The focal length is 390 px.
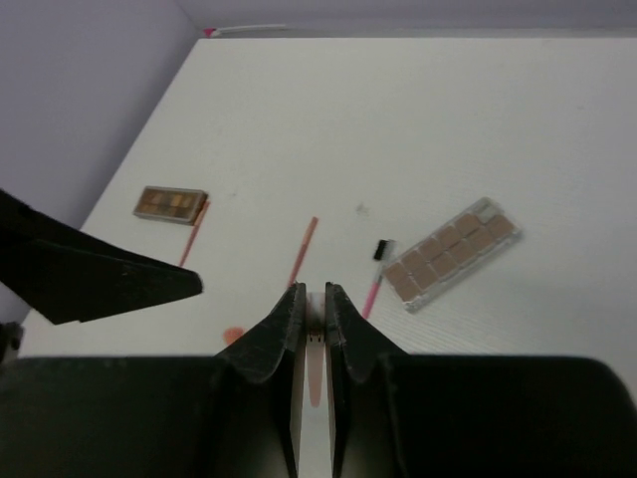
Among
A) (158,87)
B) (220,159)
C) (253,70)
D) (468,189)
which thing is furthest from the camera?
(158,87)

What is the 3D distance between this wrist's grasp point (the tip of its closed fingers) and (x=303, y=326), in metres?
0.034

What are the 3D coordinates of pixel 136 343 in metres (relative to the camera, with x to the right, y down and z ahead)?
(-0.232, 0.138, 0.508)

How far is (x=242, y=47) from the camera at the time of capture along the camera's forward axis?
681mm

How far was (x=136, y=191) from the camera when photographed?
2.102ft

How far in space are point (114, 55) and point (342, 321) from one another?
74.0 cm

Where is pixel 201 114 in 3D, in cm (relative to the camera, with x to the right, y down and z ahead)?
(-18.9, -20.5, 65.1)

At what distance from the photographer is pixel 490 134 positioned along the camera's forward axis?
0.417 metres

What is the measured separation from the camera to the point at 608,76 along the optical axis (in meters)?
0.388

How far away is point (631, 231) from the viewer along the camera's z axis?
1.071 ft

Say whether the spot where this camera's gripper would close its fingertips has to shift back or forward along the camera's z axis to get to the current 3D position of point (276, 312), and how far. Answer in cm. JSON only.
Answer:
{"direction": "back", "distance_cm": 3.9}

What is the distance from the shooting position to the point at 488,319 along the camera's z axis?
34.6 centimetres

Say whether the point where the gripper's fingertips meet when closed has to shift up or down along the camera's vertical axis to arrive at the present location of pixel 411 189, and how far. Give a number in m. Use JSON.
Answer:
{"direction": "up", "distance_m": 0.073}

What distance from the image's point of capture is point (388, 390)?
40 millimetres

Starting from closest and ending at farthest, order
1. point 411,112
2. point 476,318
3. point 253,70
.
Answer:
point 476,318
point 411,112
point 253,70

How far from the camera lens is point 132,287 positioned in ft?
0.612

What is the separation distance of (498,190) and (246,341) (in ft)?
1.200

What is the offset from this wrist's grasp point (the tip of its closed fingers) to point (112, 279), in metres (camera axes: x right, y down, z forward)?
(-0.093, -0.001, 0.031)

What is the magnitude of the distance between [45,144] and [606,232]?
0.751 m

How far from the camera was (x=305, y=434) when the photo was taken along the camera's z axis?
1.220 feet

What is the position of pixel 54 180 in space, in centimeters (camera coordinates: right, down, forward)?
(-43.2, -9.4, 64.2)

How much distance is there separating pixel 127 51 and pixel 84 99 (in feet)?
0.383

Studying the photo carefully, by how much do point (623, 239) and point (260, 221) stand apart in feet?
1.230

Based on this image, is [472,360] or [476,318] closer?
[472,360]

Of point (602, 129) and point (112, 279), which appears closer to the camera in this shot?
point (112, 279)

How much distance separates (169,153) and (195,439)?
669 millimetres
